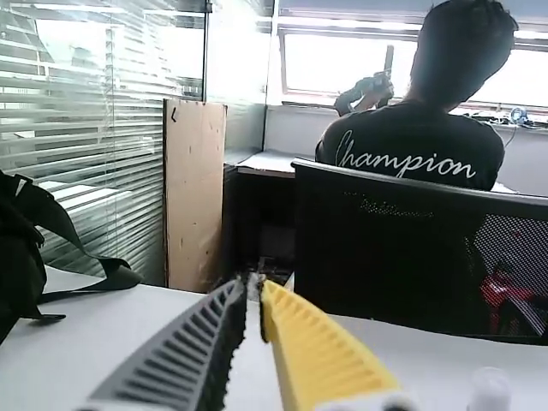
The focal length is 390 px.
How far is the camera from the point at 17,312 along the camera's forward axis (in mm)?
369

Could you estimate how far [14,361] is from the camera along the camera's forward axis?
31.2cm

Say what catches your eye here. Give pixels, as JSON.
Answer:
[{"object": "dark chair", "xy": [410, 247]}]

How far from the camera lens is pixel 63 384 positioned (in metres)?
0.300

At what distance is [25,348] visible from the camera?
327 millimetres

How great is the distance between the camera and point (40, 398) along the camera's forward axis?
0.287m

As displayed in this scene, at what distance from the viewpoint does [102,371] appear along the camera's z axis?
317 millimetres

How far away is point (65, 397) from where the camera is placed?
0.952ft

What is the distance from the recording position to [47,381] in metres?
0.301
